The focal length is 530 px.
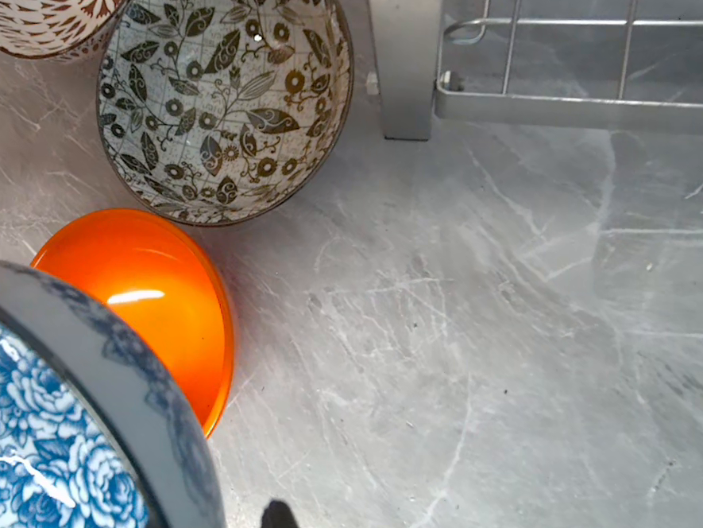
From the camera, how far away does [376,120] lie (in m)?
0.267

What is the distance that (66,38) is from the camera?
10.43 inches

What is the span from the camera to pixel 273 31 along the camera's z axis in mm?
253

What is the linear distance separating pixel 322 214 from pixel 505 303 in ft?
0.290

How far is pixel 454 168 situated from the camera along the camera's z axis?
0.263 meters

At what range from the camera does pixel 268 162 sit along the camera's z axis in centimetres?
25.7

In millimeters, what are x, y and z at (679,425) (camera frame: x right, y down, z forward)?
(122, 58, 251)

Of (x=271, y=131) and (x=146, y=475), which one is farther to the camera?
(x=271, y=131)

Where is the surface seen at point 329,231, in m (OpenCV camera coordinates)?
(-0.013, -0.015, 0.267)

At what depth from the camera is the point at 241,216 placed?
0.213 metres

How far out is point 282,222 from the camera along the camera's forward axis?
26.9 centimetres

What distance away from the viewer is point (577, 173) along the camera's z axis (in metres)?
0.258

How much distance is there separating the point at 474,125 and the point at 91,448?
0.208m

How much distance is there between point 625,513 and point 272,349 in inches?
6.07

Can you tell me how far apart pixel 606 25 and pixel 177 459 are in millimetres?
255

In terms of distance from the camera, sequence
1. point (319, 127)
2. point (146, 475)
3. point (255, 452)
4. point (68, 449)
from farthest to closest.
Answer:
point (255, 452) → point (319, 127) → point (68, 449) → point (146, 475)

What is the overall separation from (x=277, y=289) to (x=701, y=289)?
17.2cm

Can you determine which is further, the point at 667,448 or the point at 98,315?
the point at 667,448

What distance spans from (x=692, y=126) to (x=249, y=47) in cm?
19.1

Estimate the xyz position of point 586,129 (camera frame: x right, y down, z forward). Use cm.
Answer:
(9.6, -5.5, 25.9)

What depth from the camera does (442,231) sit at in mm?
262

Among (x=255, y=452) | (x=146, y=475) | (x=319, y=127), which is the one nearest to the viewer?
(x=146, y=475)
